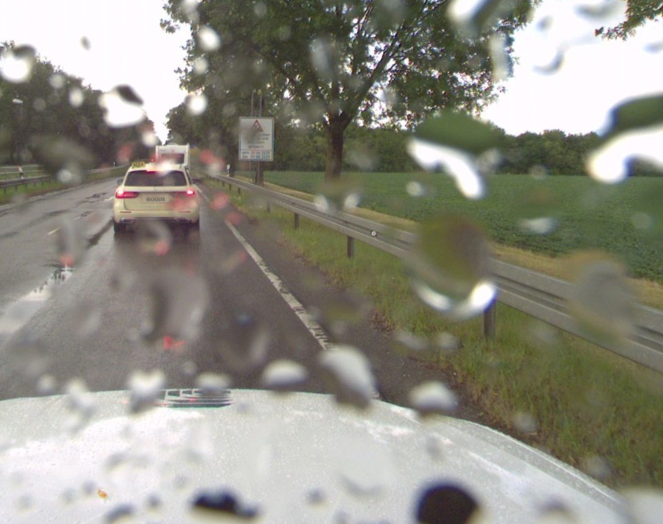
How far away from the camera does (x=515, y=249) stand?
2031cm

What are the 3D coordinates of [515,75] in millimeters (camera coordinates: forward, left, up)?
(23670, -6283, 6666)

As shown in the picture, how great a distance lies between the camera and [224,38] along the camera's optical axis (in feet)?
58.8

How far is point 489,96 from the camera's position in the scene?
20.7 m

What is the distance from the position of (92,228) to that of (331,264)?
722 cm

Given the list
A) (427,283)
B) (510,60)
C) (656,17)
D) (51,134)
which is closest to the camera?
(427,283)

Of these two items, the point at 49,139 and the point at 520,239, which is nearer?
the point at 520,239

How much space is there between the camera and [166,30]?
2212 cm

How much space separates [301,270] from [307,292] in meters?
1.40

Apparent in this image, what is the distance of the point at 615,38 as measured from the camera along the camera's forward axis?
8345 mm

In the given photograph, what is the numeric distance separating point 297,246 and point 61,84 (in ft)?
196

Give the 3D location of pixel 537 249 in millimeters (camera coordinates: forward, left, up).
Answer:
(21912, -6105, 566)

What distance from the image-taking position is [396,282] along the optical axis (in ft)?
24.9

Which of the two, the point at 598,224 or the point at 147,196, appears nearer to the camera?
the point at 147,196

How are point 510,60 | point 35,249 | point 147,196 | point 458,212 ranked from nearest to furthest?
point 35,249
point 147,196
point 510,60
point 458,212

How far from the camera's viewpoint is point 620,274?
17.2 metres

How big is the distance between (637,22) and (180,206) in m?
7.75

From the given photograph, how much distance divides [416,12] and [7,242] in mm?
12131

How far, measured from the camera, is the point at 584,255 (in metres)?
20.1

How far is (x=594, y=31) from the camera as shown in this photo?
8.64m

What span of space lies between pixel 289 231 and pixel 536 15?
1120 cm

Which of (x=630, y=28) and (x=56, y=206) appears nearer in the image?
(x=630, y=28)

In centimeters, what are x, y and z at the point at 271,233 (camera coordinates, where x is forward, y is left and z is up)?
(1233, 126, 54)
